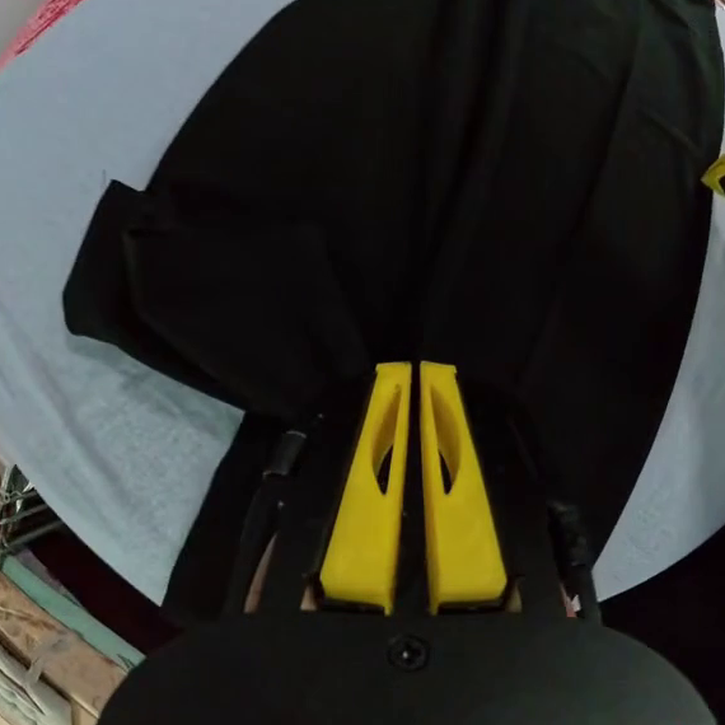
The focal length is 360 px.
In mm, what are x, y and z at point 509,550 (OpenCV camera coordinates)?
(29, 38, 62)

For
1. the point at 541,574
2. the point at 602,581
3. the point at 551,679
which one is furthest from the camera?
the point at 602,581

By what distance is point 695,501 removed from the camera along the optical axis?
0.179 m

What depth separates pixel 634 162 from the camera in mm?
186

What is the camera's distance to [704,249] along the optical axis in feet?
0.609

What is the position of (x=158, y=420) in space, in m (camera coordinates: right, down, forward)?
(-0.118, 0.032, 0.187)

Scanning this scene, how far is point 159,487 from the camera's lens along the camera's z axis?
0.608 feet

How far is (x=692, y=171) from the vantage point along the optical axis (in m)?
0.188

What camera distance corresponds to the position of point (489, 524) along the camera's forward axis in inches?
2.66

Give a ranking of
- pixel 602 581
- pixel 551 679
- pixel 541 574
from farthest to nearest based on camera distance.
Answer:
pixel 602 581
pixel 541 574
pixel 551 679

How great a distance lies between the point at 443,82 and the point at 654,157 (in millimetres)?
171

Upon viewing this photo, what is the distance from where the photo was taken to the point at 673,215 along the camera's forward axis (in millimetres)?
185

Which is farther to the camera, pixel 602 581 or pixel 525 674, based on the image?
pixel 602 581

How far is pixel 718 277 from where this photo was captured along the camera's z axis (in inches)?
7.36

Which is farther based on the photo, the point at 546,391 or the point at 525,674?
the point at 546,391

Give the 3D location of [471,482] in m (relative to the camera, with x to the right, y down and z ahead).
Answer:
(0.025, 0.028, 0.077)

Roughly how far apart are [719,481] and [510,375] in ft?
0.711

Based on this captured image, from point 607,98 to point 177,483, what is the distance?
0.402 metres

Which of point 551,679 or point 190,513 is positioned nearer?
point 551,679

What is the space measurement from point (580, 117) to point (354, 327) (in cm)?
22.1

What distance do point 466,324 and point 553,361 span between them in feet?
0.182

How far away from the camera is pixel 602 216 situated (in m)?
0.183

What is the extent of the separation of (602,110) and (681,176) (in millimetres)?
85
